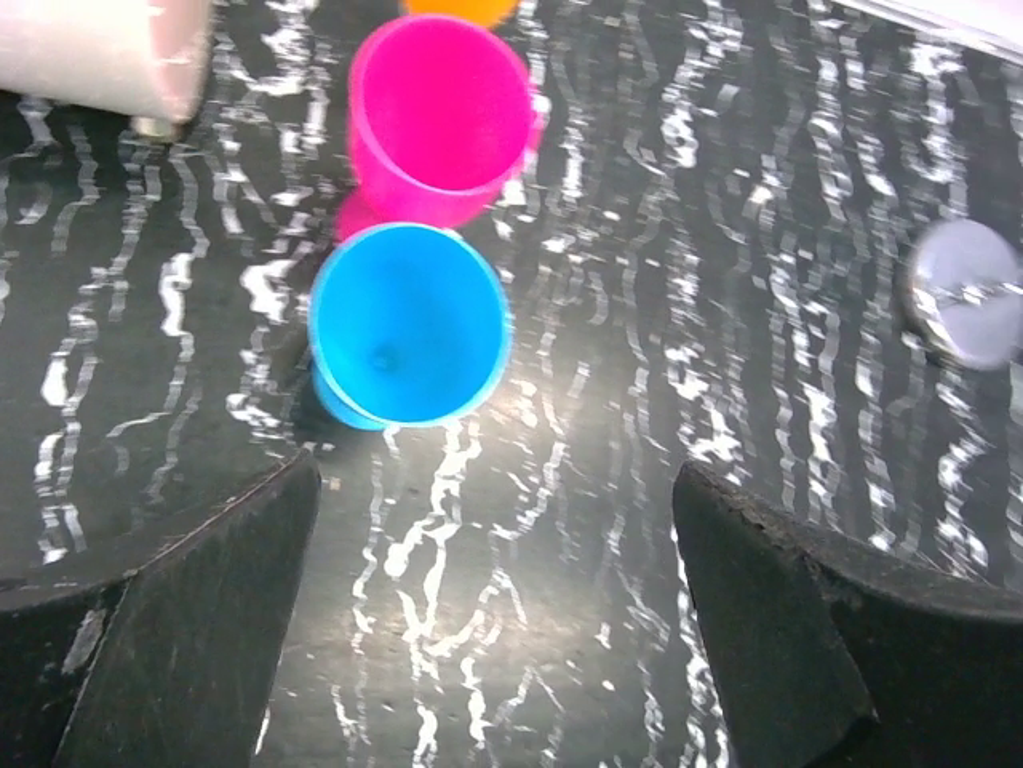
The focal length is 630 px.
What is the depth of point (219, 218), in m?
0.394
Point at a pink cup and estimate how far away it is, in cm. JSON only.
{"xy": [440, 114], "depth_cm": 32.6}
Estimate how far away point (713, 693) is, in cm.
46.7
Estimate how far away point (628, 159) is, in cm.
49.5
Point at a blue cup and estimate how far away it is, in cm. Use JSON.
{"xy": [406, 322], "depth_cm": 33.5}
